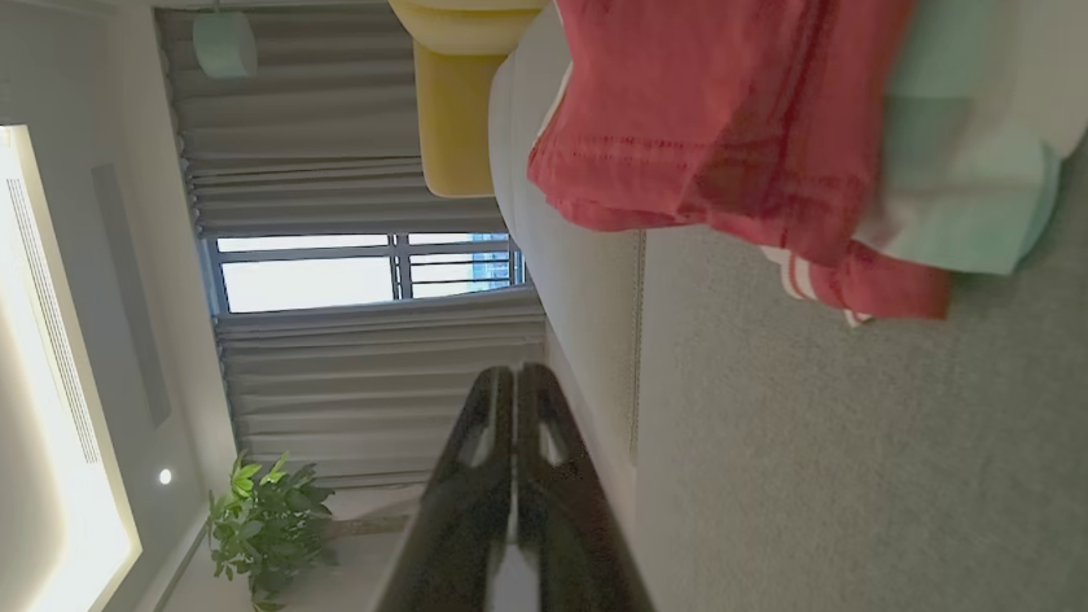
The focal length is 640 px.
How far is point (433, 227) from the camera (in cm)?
375.1
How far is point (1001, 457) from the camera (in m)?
0.133
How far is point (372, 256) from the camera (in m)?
3.963
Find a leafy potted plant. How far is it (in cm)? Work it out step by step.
Location: (268, 514)
Edge pixels: (213, 536), (323, 536)
Size in pixels = 323 - 213 = 110 px
Physical size ~ 56.8 cm
Distance = focal length * physical size / size in pixels = 640 * 56.8 / 110 = 330.5 cm
